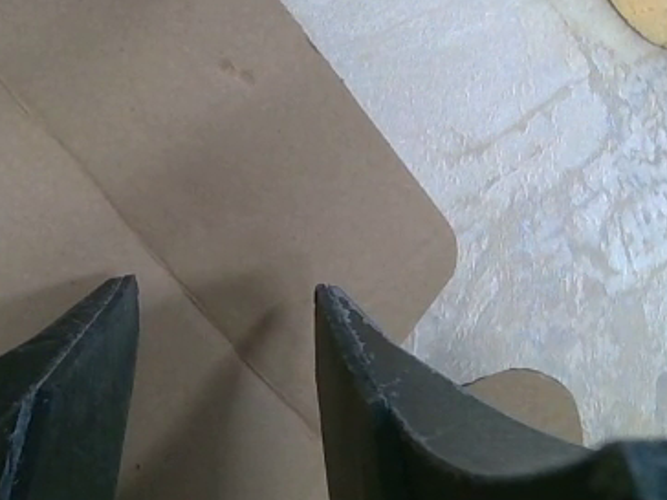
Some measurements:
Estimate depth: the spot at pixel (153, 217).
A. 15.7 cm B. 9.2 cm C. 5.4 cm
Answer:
A. 15.7 cm
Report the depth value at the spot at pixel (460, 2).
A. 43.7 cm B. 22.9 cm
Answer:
B. 22.9 cm
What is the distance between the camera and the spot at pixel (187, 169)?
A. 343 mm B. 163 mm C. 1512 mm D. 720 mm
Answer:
B. 163 mm
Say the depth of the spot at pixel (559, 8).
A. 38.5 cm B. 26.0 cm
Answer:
B. 26.0 cm
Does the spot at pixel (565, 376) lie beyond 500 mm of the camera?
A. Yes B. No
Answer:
B. No
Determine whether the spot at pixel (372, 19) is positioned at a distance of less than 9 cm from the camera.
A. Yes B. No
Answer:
B. No
